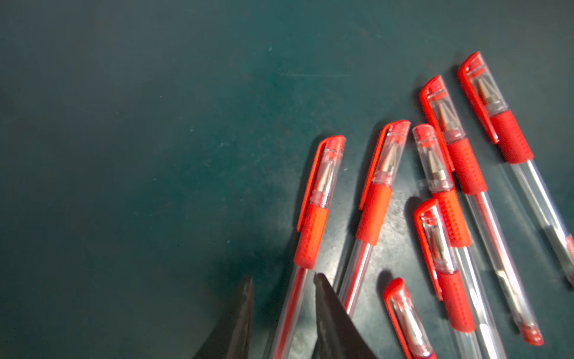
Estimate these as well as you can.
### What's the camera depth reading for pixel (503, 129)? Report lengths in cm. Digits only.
11.5

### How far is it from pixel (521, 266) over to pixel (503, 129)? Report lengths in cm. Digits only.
7.7

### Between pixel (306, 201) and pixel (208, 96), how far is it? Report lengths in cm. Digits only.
7.5

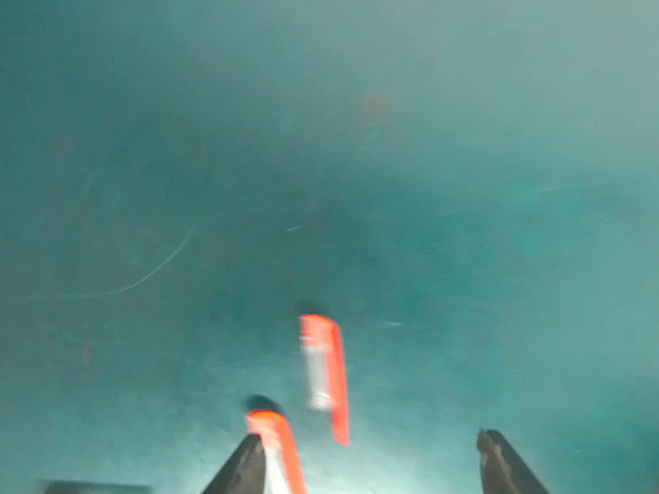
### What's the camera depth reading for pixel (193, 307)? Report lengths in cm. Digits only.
16.1

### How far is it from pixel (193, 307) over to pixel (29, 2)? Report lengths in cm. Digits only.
12.7

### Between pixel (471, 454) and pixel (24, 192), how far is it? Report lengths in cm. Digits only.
21.0

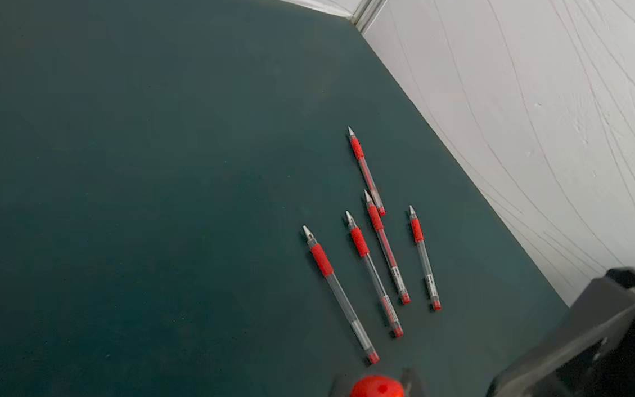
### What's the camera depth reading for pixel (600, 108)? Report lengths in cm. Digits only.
52.2

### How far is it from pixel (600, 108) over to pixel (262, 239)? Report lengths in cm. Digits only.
54.0

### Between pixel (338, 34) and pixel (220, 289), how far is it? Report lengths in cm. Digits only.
54.5

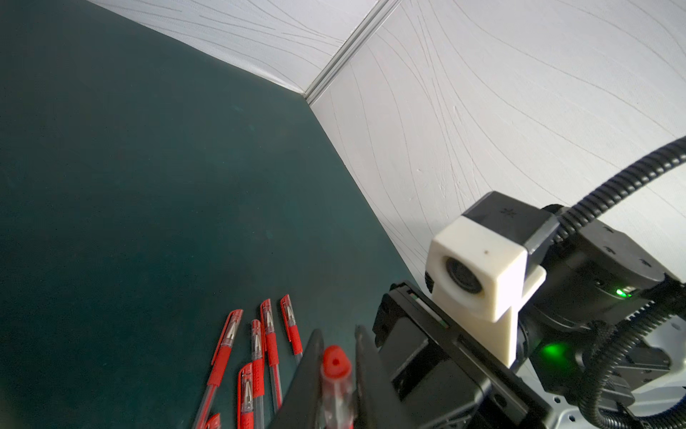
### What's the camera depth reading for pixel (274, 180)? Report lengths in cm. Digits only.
41.5

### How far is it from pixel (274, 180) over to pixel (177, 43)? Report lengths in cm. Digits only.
27.6

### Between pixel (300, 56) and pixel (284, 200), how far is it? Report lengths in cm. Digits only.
42.3

